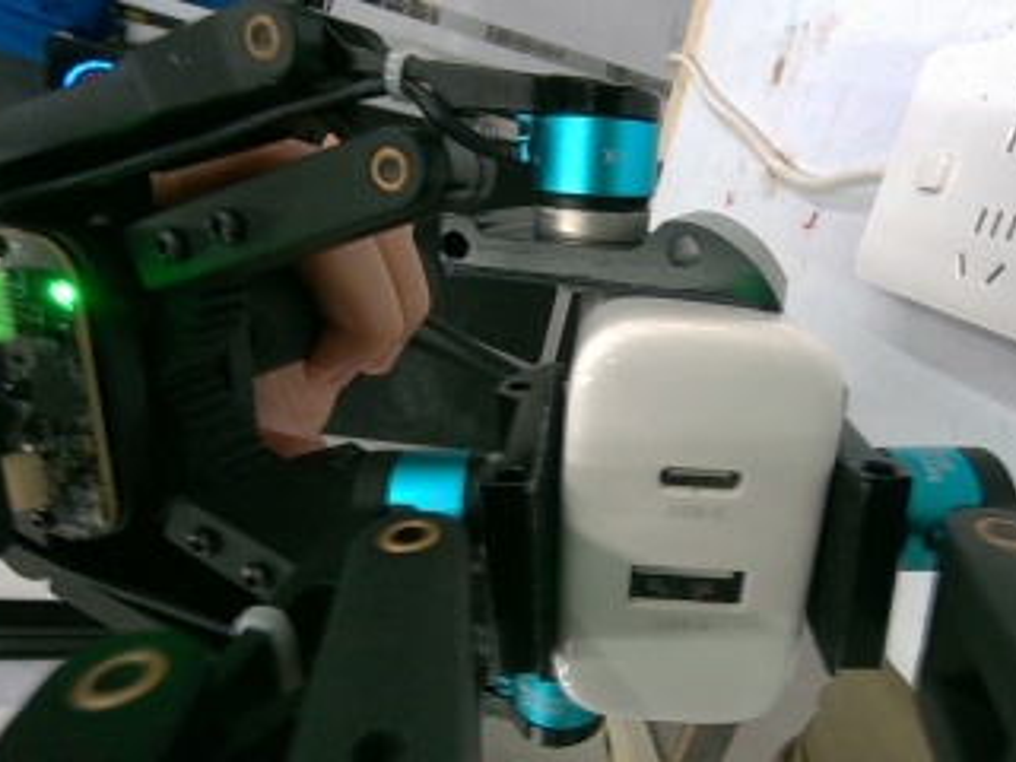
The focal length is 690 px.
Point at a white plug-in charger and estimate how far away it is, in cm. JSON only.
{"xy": [709, 395], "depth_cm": 6.1}
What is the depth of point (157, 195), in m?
0.085
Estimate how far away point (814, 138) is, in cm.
36.1
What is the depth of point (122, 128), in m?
0.072
